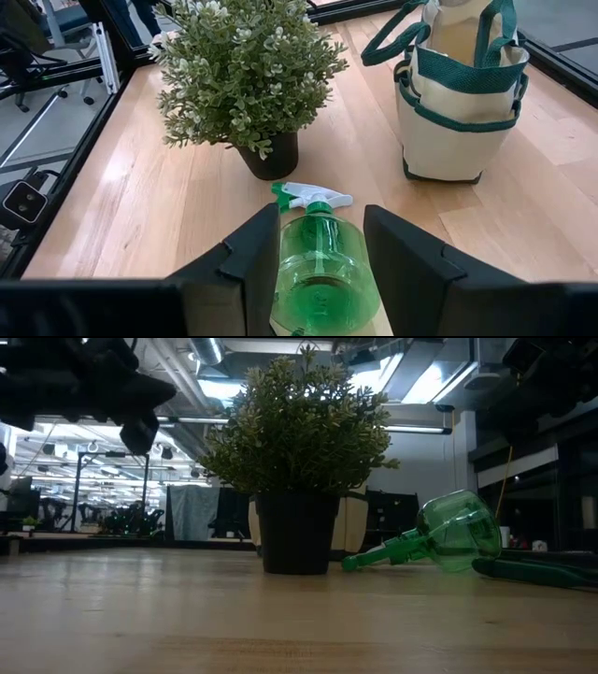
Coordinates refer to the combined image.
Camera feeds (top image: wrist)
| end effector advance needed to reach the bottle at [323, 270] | 0.069 metres |
